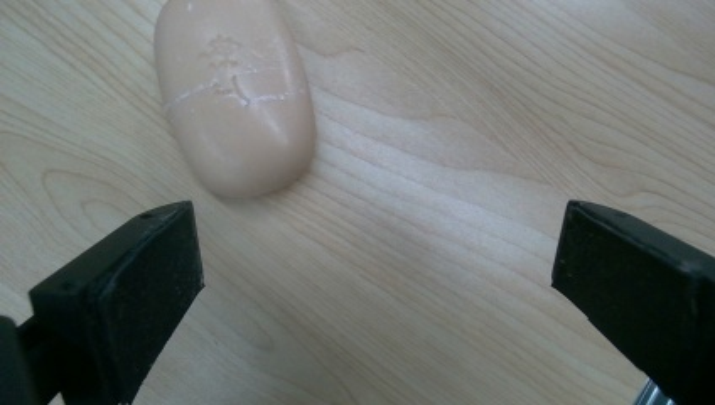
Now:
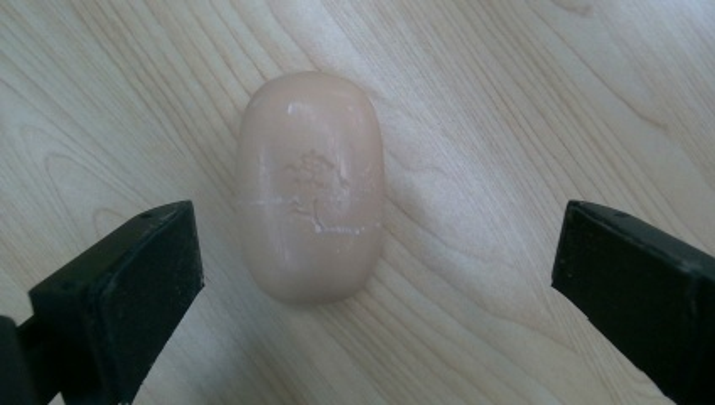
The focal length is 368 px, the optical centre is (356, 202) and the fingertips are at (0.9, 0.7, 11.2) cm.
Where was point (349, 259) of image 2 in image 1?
[282, 125]
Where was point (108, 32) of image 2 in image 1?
[22, 12]
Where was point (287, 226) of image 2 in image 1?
[214, 108]
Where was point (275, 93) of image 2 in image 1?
[175, 1]
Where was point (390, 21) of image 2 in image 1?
out of view
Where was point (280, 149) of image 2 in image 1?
[190, 41]
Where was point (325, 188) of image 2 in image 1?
[240, 64]
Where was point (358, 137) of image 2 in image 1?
[258, 15]
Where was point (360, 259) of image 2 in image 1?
[293, 124]
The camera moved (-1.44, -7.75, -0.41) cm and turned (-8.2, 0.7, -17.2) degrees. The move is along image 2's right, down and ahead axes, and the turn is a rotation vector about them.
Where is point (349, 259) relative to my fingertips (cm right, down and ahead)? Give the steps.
Same point in image 1: (282, 125)
Lens distortion: small
With the camera's turn undone = (282, 125) rotated by (8.2, -0.7, 17.2) degrees = (309, 48)
Shift in y = 48 - 259 = -211 px
Pixels from centre = 48 - 202 = -154 px
Depth = (focal length × move down - pixels from centre × move ahead) / shift = (368 × (-7.75) - (-154) × (-0.41)) / (-211) = (-2852 - 63.14) / (-211) = -2915.14 / (-211) = 13.8 cm
Right of the camera = (x - centre x) × depth / focal length = (349 - 356) × 13.8 / 368 = -0.3 cm
Down from the camera = (y - centre y) × depth / focal length = (259 - 202) × 13.8 / 368 = 2.1 cm
From the fingertips = (right, down, depth) - fingertips = (-0.3, 2.1, 13.8) - (0.9, 0.7, 11.2) = (-1.2, 1.4, 2.6) cm
Is that point where the fingertips would close? no
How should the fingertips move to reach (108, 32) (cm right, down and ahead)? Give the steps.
Same point in image 1: (22, 12)
Lens distortion: small
With the camera's turn undone = (22, 12) rotated by (8.2, -0.7, 17.2) degrees = (64, -170)
Shift in y = -170 - 32 = -202 px
Pixels from centre = -170 - 202 = -372 px
Depth = (focal length × move down - pixels from centre × move ahead) / shift = (368 × (-7.75) - (-372) × (-0.41)) / (-202) = (-2852 - 152.52) / (-202) = -3004.52 / (-202) = 14.9 cm
Right of the camera ≈ -10.2 cm
Down from the camera ≈ -6.9 cm
From the fingertips = (right, down, depth) - fingertips = (-10.2, -6.9, 14.9) - (0.9, 0.7, 11.2) = (-11.1, -7.6, 3.7) cm
Is that point where the fingertips would close? no
